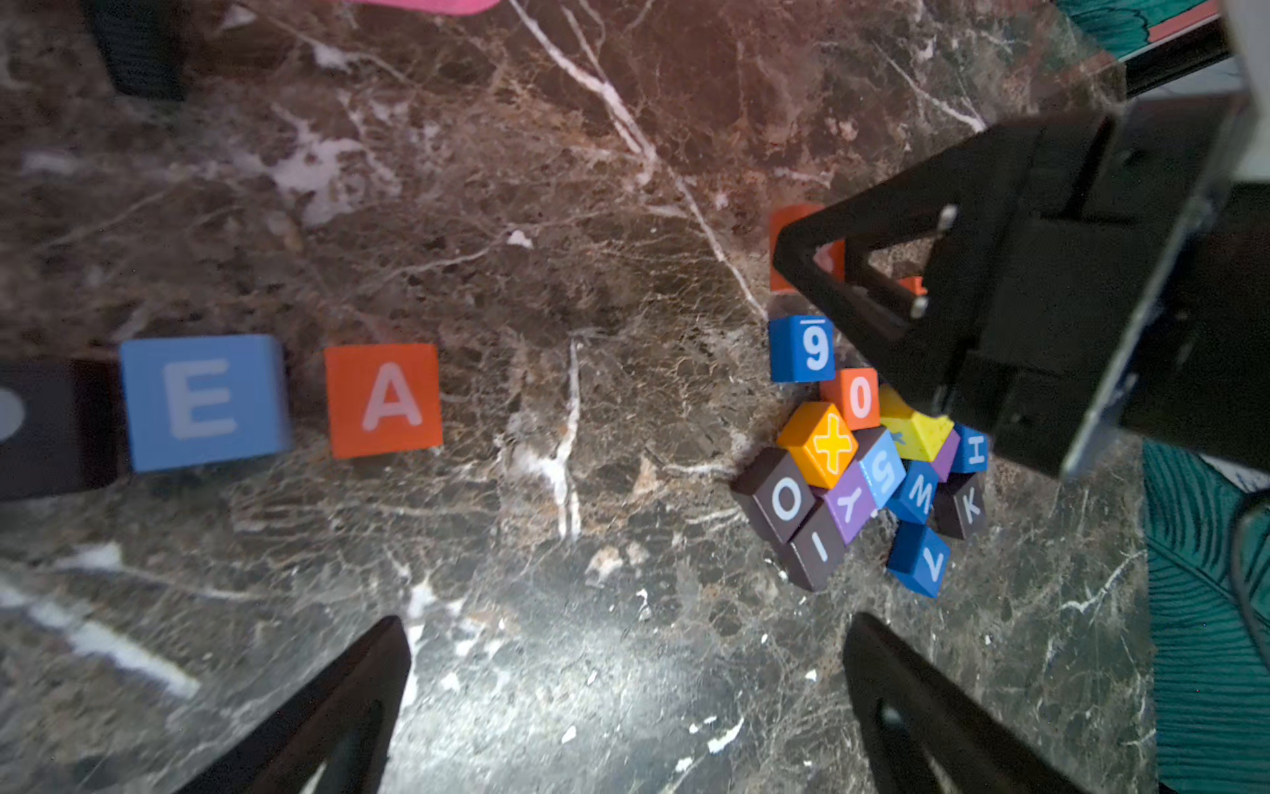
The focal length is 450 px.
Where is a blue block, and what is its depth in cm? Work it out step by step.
Position in the image: (205, 387)
Endpoints: (198, 337), (213, 461)
Apparent span = √((213 − 198)² + (461 − 337)²) = 125 px
Physical span ≈ 3.0 cm
Distance from the camera = focal length × physical span ÷ apparent span = 450 × 3.0 ÷ 125 = 10.8 cm
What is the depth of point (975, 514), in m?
0.28
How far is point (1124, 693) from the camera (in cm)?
42.5
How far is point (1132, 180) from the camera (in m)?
0.08
